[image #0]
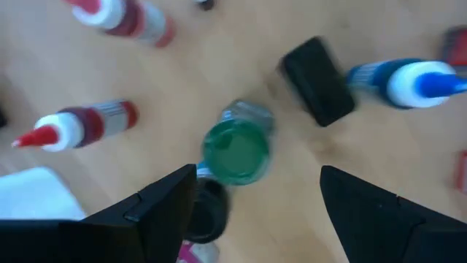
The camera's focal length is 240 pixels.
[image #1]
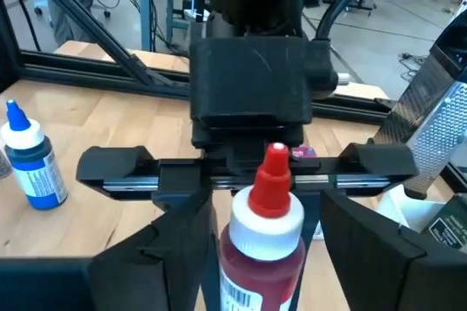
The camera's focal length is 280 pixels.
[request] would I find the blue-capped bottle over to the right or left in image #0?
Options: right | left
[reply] right
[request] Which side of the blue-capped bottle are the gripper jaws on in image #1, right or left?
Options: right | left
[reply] right
